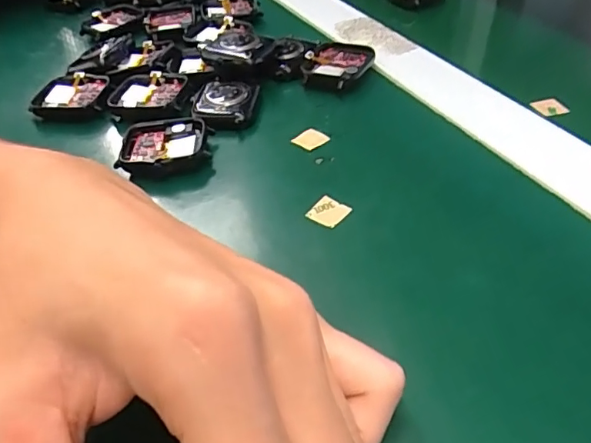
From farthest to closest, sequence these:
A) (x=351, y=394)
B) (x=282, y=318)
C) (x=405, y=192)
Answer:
1. (x=405, y=192)
2. (x=351, y=394)
3. (x=282, y=318)

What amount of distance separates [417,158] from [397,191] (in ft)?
0.10

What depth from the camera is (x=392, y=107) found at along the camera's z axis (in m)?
0.29

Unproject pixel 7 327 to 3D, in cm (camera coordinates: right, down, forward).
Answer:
(-6.9, 2.5, 12.5)

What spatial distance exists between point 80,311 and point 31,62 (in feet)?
1.05

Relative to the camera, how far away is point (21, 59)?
38.1 cm

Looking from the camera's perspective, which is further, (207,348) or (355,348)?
(355,348)

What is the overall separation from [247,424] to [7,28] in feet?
1.48

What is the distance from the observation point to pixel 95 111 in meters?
0.31

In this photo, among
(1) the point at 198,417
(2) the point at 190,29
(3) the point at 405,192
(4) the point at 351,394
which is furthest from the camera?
(2) the point at 190,29

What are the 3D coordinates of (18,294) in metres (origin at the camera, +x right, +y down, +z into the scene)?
(-0.069, 0.018, 0.129)

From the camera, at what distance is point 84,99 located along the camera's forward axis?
315mm

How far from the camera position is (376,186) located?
0.25m

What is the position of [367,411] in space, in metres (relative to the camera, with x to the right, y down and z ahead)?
(0.021, 0.054, 0.149)

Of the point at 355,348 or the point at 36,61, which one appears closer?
the point at 355,348

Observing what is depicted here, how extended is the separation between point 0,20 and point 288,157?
12.59 inches

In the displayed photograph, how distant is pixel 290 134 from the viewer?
0.28m

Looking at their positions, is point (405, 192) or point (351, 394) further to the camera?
point (405, 192)

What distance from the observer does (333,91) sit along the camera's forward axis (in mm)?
303

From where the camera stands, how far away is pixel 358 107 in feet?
0.97

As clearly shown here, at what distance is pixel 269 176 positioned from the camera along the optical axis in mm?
259

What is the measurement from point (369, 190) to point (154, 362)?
0.16m

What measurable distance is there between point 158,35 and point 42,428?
31.7cm
